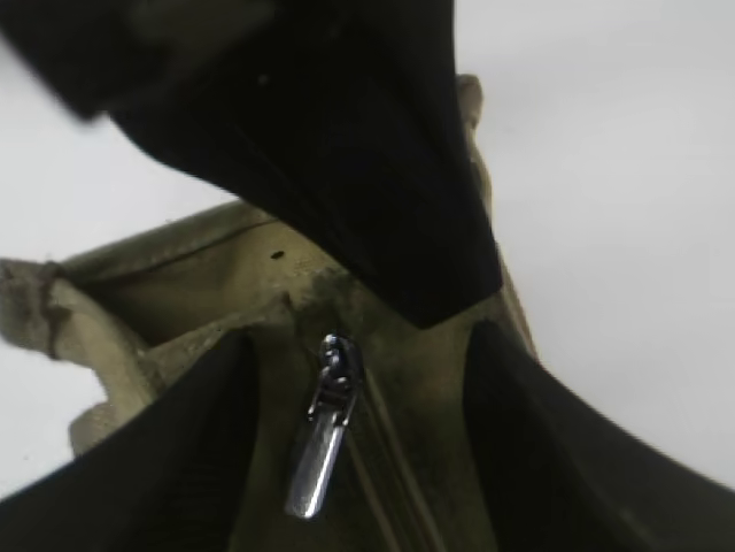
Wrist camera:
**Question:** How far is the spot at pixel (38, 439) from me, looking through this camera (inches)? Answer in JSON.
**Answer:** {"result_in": 11.8}

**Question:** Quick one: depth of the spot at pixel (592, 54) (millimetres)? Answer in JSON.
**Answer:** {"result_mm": 356}

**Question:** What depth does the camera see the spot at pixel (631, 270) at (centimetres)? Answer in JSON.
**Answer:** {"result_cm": 33.3}

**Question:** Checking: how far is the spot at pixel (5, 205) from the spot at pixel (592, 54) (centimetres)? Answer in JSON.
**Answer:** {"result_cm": 36.0}

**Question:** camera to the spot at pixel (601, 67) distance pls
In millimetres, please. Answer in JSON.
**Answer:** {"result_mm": 355}

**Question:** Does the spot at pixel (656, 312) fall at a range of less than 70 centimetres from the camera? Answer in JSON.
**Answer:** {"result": true}

